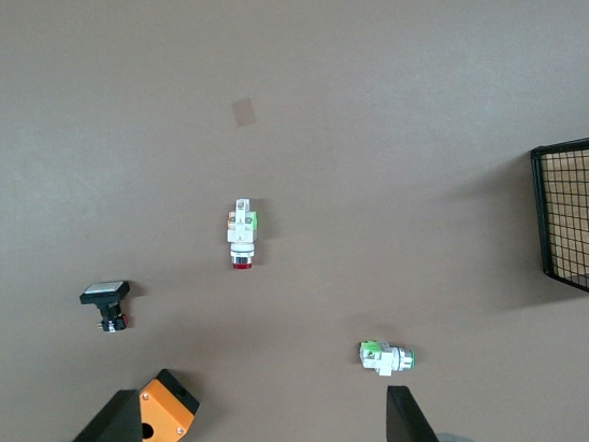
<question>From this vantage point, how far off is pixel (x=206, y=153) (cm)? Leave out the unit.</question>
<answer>51.0</answer>
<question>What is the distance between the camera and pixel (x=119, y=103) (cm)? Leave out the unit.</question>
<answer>50.8</answer>
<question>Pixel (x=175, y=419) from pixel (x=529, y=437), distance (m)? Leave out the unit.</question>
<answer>0.455</answer>
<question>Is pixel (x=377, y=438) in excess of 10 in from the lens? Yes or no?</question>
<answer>yes</answer>
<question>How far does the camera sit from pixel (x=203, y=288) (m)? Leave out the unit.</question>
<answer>0.527</answer>
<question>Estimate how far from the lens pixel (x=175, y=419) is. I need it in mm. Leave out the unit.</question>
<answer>477</answer>
